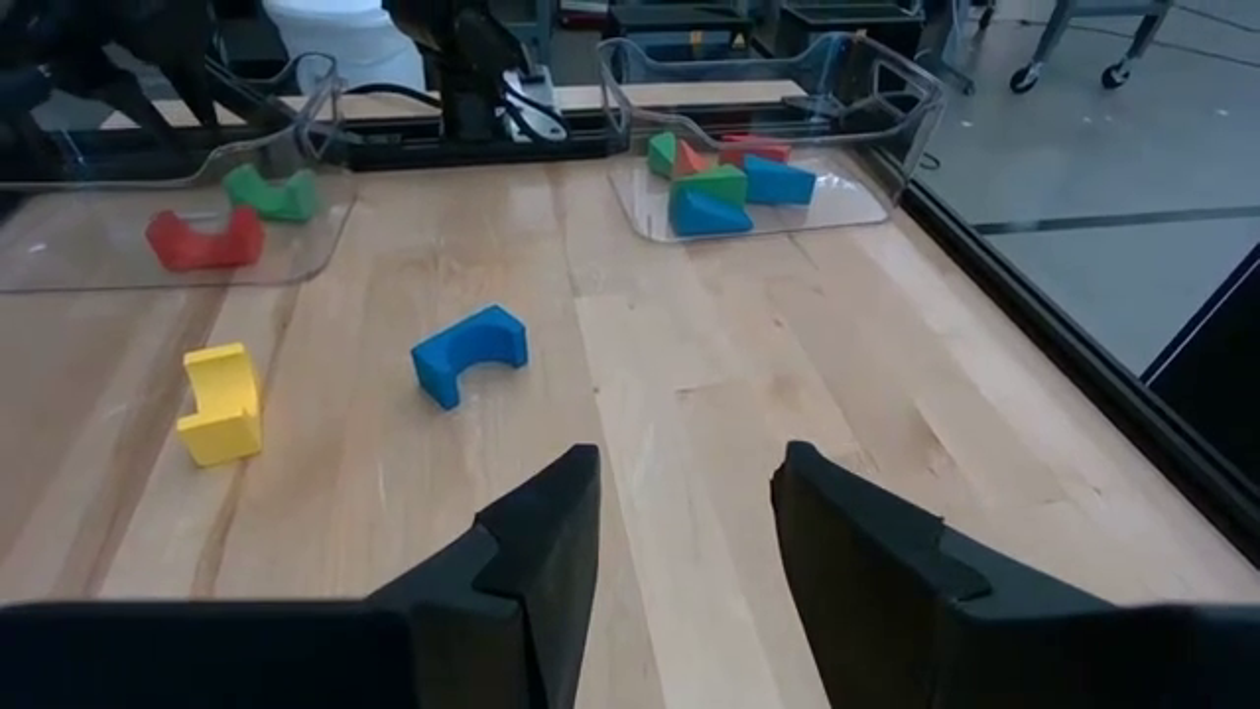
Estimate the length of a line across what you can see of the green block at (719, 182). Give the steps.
Actual span: about 5.2 cm
Opposite edges: (687, 175), (747, 189)
Span in pixels = sqrt((747 - 687)^2 + (189 - 175)^2) = 62 px
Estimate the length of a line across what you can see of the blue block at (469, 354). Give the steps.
Actual span: about 6.7 cm
Opposite edges: (420, 385), (521, 323)
Span in pixels = sqrt((521 - 420)^2 + (385 - 323)^2) = 119 px
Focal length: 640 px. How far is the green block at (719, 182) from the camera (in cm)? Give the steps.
Distance from the camera = focal length * actual span / span in pixels = 640 * 5.2 / 62 = 53.7 cm
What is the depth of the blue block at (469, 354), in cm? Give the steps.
Distance from the camera = focal length * actual span / span in pixels = 640 * 6.7 / 119 = 36.0 cm
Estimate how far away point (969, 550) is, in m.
0.069
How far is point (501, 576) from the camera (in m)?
0.062
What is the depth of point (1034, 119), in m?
2.906
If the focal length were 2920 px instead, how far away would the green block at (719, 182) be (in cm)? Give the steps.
Distance from the camera = focal length * actual span / span in pixels = 2920 * 5.2 / 62 = 244.9 cm
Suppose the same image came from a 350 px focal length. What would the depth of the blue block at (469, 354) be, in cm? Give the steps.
Distance from the camera = focal length * actual span / span in pixels = 350 * 6.7 / 119 = 19.7 cm
